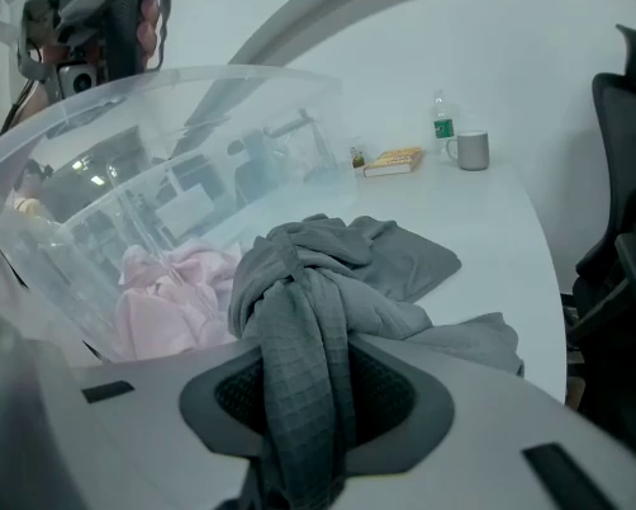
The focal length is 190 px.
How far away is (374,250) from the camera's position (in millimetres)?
262

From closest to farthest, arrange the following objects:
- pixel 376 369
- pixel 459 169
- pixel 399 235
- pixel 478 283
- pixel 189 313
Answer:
pixel 376 369 < pixel 478 283 < pixel 189 313 < pixel 399 235 < pixel 459 169

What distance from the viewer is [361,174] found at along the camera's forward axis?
0.660m

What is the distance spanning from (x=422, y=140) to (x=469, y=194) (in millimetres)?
456

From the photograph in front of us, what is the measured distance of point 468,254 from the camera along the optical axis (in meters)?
0.210

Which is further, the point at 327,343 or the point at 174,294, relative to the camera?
the point at 174,294

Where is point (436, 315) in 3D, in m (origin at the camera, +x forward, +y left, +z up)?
(0.169, -0.117, -0.061)

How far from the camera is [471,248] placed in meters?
0.214

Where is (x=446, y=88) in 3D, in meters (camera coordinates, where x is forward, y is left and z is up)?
(0.436, -0.438, 0.560)

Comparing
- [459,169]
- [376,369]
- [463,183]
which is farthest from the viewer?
[459,169]

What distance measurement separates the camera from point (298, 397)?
3.17 inches

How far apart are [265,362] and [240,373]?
15mm

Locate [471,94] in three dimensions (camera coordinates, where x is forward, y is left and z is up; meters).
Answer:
(0.400, -0.509, 0.521)

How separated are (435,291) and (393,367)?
0.515 feet

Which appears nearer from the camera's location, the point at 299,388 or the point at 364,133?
the point at 299,388

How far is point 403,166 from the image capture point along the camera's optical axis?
52.1cm

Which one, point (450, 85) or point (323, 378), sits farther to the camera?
point (450, 85)

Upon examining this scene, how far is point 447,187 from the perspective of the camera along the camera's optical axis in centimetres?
36.9

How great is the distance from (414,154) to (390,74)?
0.330 m

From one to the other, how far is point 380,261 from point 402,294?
5.8 cm

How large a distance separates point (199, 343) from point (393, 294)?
0.731 ft

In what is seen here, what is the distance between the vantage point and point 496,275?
0.169m

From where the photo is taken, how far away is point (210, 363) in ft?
0.226
